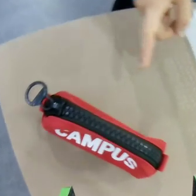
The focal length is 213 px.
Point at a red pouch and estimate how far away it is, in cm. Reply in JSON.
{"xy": [102, 137], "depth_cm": 29.2}
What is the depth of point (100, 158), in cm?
37.7
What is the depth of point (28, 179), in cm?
36.3
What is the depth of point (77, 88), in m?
0.390
